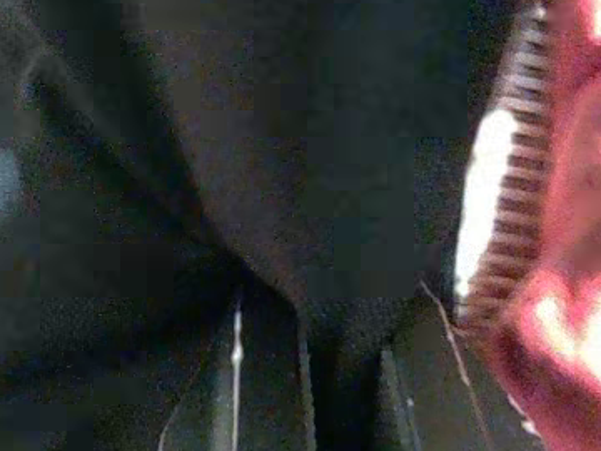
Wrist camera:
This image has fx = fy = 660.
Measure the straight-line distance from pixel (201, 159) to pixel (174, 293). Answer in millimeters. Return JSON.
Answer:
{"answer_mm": 28}
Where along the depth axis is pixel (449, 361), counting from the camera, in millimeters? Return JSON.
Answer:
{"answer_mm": 84}
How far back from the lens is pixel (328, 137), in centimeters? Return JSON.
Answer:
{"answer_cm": 10.6}
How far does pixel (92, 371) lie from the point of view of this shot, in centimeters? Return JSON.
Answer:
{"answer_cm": 12.0}
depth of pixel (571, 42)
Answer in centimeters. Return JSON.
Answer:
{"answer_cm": 17.2}
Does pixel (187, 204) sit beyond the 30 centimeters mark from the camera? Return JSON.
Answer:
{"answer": false}
